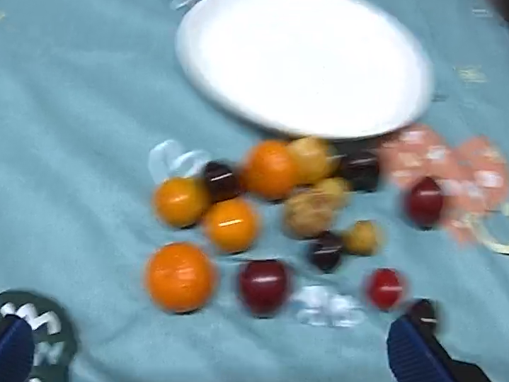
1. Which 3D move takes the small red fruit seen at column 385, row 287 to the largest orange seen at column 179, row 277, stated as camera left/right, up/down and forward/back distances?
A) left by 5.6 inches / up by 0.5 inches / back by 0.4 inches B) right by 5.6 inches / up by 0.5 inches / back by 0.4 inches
A)
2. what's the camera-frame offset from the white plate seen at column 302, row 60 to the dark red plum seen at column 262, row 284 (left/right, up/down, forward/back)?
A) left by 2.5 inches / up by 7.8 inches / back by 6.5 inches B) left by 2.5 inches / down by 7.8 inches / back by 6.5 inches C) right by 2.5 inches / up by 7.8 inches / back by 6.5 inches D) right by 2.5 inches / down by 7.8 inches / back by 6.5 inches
B)
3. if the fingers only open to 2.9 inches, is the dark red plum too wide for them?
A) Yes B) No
B)
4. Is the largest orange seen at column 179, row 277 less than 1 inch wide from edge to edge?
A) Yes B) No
B)
